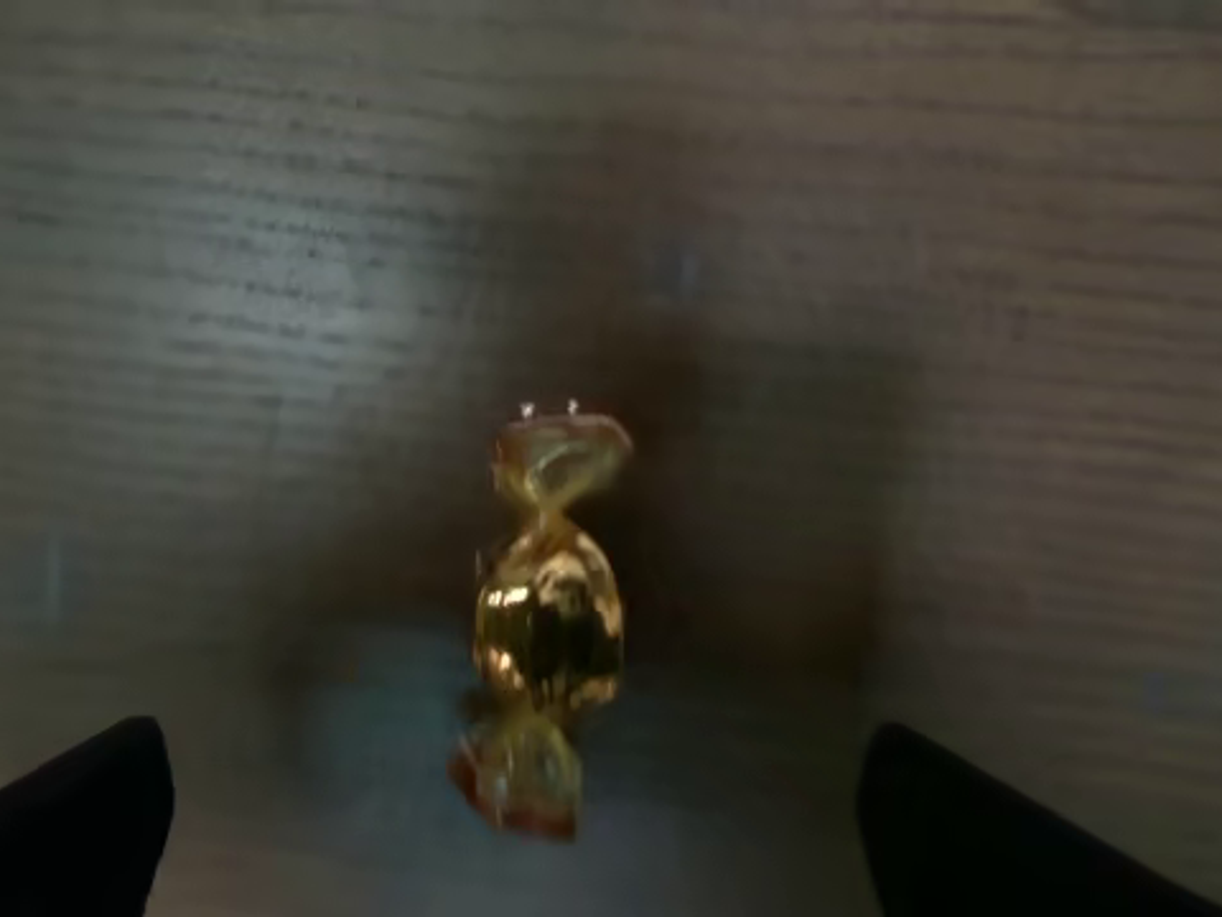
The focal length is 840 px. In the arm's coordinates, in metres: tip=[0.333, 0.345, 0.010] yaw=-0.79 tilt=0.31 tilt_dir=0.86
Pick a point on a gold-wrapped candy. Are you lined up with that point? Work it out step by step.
Gold-wrapped candy: at (551, 607)
Where the gripper would land: (527, 692)
Error right in the image ≈ 0.002 m
Error up in the image ≈ 0.012 m
Image right, in the arm's axes = (cos(yaw), sin(yaw)) = (cos(-0.79), sin(-0.79)) = (0.704, -0.710)
Image up, in the arm's axes = (-sin(yaw), cos(yaw)) = (0.710, 0.704)
Move = error right · image right + error up · image up = 0.002 · (0.704, -0.710) + 0.012 · (0.710, 0.704) = (0.010, 0.007) m
Target = tip + move = (0.333, 0.345) + (0.010, 0.007) = (0.343, 0.352) m
Distance to move = √(0.010² + 0.007²) = 0.012 m
Lined up (within 0.02 m)? 0.012 < 0.02, so yes
